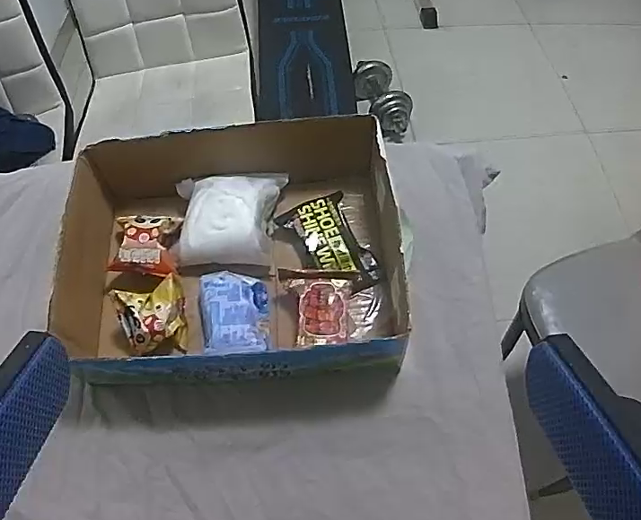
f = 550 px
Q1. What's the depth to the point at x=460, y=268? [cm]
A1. 59.8 cm, roughly.

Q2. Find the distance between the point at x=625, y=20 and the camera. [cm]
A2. Close to 189.0 cm.

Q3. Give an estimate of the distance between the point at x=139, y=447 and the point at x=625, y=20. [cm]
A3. They're about 231.1 cm apart.

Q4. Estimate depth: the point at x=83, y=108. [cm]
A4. Somewhere near 122.2 cm.

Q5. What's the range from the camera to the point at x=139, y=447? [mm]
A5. Its depth is about 512 mm.

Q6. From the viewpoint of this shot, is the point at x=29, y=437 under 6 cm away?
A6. no

